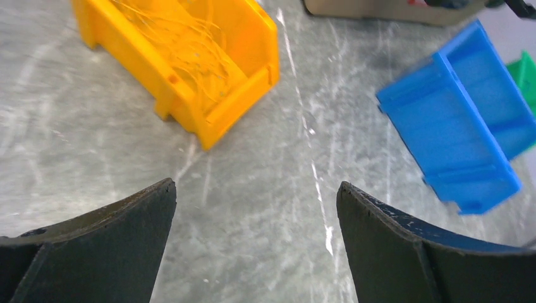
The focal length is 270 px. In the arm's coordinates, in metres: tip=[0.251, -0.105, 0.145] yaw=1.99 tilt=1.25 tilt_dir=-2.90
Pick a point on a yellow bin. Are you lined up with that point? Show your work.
Yellow bin: pixel (194, 47)
Spot straight below the gripper: (197, 209)
Offset right in the picture ≈ -0.022 m
Offset up in the picture ≈ 0.173 m
Picture right, in the arm's axes = (cos(yaw), sin(yaw)) = (cos(1.99), sin(1.99)) = (-0.407, 0.913)
Picture up, in the arm's axes = (-sin(yaw), cos(yaw)) = (-0.913, -0.407)
Move = offset right · picture right + offset up · picture up = -0.022 · (-0.407, 0.913) + 0.173 · (-0.913, -0.407) = (-0.149, -0.090) m
New position = tip + move = (0.251, -0.105) + (-0.149, -0.090) = (0.102, -0.195) m
Distance to move = √((-0.149)² + (-0.090)²) = 0.174 m
Lined up (within 0.02 m)? 0.174 ≥ 0.02, so no
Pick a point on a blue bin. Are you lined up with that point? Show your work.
Blue bin: pixel (454, 106)
Spot straight below the gripper: (197, 209)
Offset right in the picture ≈ 0.287 m
Offset up in the picture ≈ 0.133 m
Picture right, in the arm's axes = (cos(yaw), sin(yaw)) = (cos(1.99), sin(1.99)) = (-0.407, 0.913)
Picture up, in the arm's axes = (-sin(yaw), cos(yaw)) = (-0.913, -0.407)
Move = offset right · picture right + offset up · picture up = 0.287 · (-0.407, 0.913) + 0.133 · (-0.913, -0.407) = (-0.238, 0.208) m
New position = tip + move = (0.251, -0.105) + (-0.238, 0.208) = (0.013, 0.103) m
Distance to move = √((-0.238)² + 0.208²) = 0.316 m
Lined up (within 0.02 m)? 0.316 ≥ 0.02, so no
